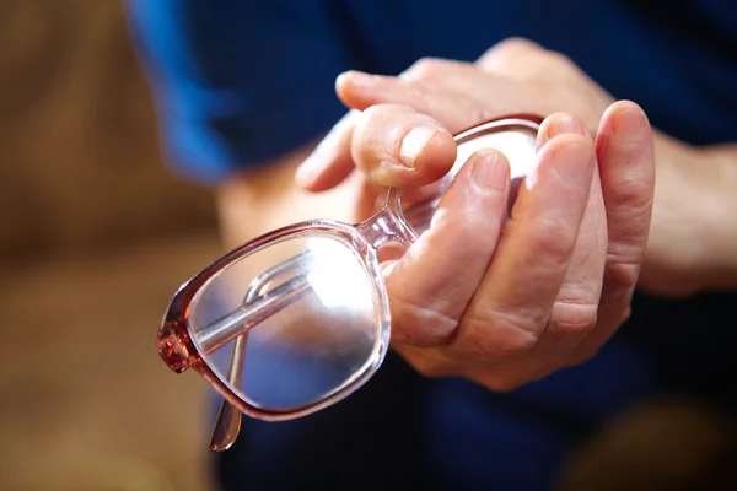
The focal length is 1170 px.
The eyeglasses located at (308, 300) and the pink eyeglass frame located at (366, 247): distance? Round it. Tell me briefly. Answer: About 3 cm, straight-line.
